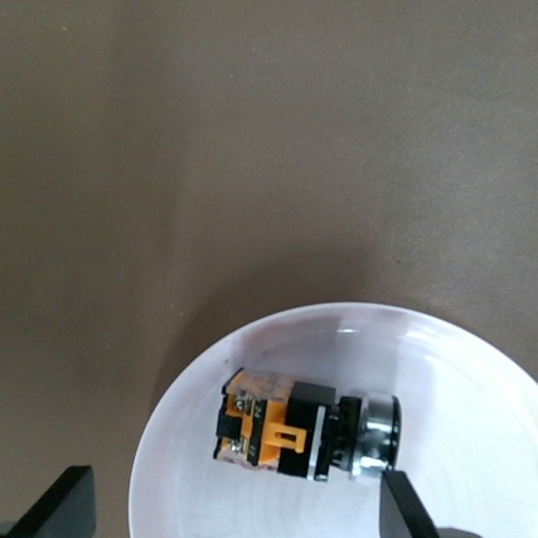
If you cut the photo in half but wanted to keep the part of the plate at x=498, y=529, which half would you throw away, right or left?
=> left
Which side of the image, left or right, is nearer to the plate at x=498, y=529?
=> right
